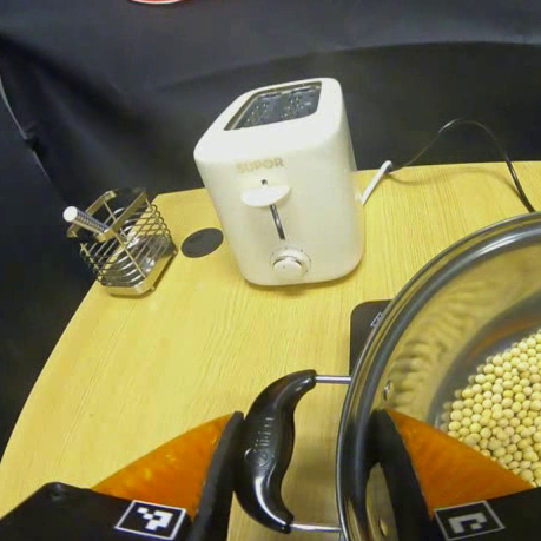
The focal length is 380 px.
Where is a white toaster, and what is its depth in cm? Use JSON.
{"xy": [275, 157], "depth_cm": 24.4}
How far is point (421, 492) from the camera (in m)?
0.079
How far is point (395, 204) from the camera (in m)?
0.419
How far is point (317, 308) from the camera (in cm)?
31.0
